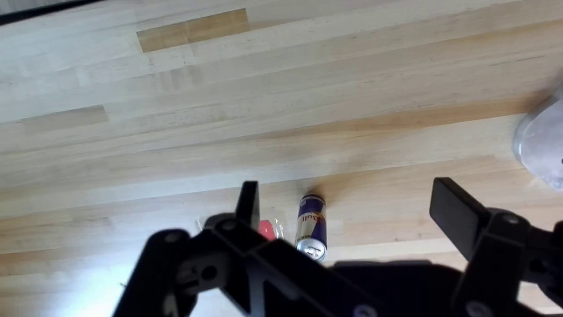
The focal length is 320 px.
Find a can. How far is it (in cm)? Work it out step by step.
Position in the image: (311, 216)
Opposite edges: (297, 227), (326, 227)
Span in pixels = 326 - 297 = 29 px
Real span ≈ 4.9 cm
Depth = focal length * real span / span in pixels = 320 * 4.9 / 29 = 54.1 cm
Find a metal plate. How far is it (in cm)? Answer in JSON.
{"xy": [538, 137], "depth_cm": 50.8}
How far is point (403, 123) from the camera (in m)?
0.540
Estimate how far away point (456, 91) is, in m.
0.510
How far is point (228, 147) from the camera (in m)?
0.594
